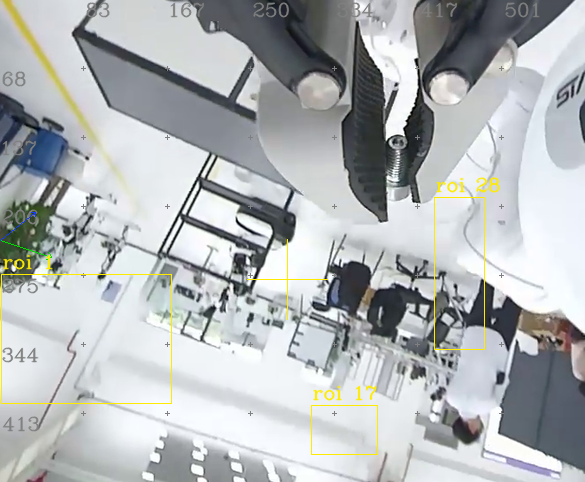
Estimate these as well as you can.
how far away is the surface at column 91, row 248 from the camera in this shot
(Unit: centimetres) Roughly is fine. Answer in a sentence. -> In camera coordinates, the surface at column 91, row 248 has a depth of 774 cm.
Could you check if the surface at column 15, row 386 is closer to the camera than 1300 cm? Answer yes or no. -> yes
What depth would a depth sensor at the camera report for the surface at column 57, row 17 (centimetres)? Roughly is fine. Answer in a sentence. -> The surface at column 57, row 17 has a depth from the camera of 295 cm.
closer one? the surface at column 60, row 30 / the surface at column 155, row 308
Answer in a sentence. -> Of the surface at column 60, row 30 and the surface at column 155, row 308, the one in front from the camera's view is the surface at column 60, row 30.
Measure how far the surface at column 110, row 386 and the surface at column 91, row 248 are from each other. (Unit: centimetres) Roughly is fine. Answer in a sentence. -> The vector from the surface at column 110, row 386 to the surface at column 91, row 248 has a length of 234 cm.
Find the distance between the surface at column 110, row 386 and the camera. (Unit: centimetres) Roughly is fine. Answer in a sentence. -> From the lens, the surface at column 110, row 386 is about 775 cm away.
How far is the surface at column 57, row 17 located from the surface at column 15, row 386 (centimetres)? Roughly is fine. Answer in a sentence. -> The real-world distance between the surface at column 57, row 17 and the surface at column 15, row 386 is approximately 661 cm.
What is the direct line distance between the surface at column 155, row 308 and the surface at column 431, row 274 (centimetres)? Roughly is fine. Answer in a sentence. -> The distance of the surface at column 155, row 308 from the surface at column 431, row 274 is about 497 cm.
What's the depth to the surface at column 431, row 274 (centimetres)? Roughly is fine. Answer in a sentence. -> Measured from the camera, the surface at column 431, row 274 is 527 cm away.
